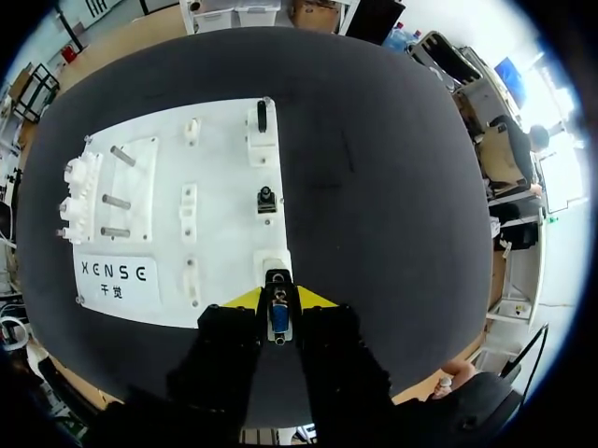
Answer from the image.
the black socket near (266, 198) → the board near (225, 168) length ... 60 millimeters
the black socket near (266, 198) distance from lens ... 166 millimeters
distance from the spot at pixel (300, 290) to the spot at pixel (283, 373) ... 161 millimeters
